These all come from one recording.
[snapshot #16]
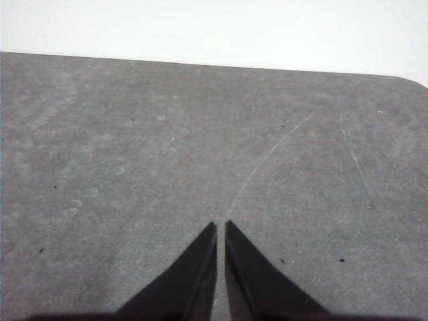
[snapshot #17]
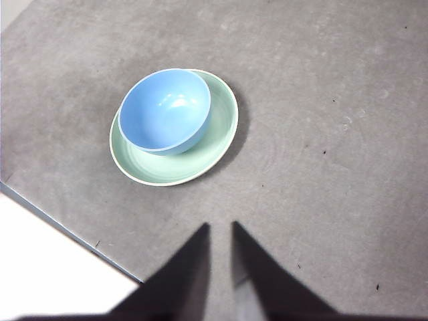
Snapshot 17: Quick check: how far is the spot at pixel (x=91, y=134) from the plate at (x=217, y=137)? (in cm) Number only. 22.1
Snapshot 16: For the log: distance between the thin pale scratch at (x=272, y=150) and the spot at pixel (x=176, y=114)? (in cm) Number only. 16.3
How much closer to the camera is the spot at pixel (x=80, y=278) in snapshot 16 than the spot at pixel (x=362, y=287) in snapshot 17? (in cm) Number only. 9.6
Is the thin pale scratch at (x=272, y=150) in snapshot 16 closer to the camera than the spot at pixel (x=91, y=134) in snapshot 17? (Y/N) Y.
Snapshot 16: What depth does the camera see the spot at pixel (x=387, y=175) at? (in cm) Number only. 37.5
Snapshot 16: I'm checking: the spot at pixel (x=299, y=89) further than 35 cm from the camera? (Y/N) Y.
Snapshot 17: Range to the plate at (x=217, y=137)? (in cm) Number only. 43.8
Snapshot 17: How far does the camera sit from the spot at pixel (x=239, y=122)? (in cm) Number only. 44.7
